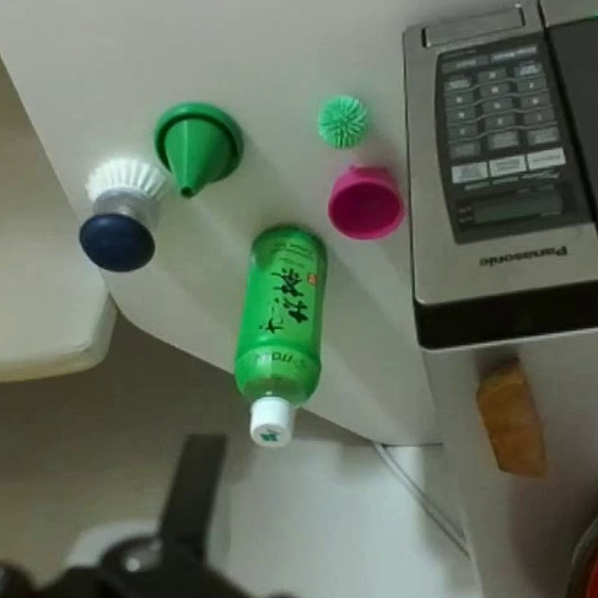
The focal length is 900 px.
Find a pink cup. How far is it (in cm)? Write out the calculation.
Pixel: (364, 200)
Edges: (366, 167), (366, 240)
Apparent span = 240 - 167 = 73 px
True span ~ 5.9 cm
Depth = focal length * true span / apparent span = 900 * 5.9 / 73 = 72.7 cm
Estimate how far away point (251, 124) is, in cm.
70.0
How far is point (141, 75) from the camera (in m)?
0.676
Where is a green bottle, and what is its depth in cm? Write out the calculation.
Pixel: (281, 317)
Edges: (240, 334), (321, 338)
Apparent span = sqrt((321 - 240)**2 + (338 - 334)**2) = 81 px
True span ~ 6.3 cm
Depth = focal length * true span / apparent span = 900 * 6.3 / 81 = 70.0 cm
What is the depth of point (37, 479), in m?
1.038
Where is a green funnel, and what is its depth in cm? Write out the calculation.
Pixel: (199, 133)
Edges: (178, 106), (220, 180)
Apparent span = sqrt((220 - 178)**2 + (180 - 106)**2) = 85 px
True span ~ 6.4 cm
Depth = focal length * true span / apparent span = 900 * 6.4 / 85 = 67.8 cm
